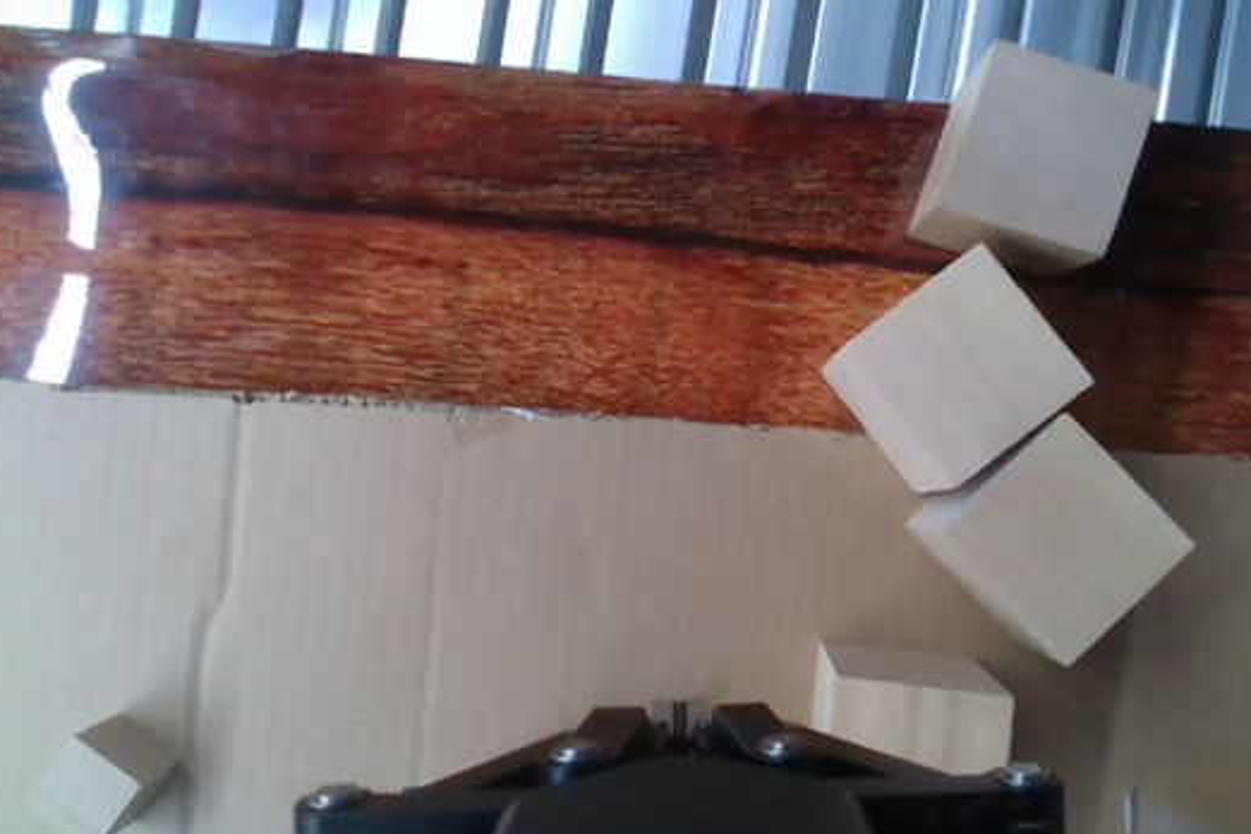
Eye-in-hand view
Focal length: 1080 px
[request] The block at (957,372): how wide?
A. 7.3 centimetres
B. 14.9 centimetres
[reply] A.
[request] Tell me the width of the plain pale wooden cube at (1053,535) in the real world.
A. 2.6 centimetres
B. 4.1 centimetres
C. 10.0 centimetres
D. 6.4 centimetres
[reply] D.
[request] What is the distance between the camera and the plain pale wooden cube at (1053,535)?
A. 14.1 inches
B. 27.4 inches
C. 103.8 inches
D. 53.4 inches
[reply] A.
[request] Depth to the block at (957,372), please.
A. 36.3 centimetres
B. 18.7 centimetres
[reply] A.
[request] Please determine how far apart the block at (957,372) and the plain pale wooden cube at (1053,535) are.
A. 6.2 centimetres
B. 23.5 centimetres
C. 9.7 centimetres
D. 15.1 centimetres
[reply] A.
